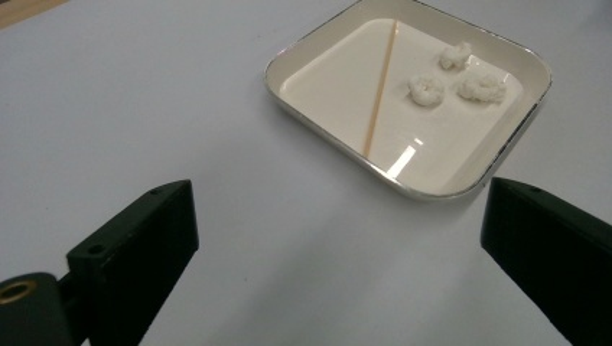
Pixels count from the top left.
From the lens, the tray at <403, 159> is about 0.190 m away.
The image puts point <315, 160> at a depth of 0.192 m.
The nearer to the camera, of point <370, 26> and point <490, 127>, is point <490, 127>.
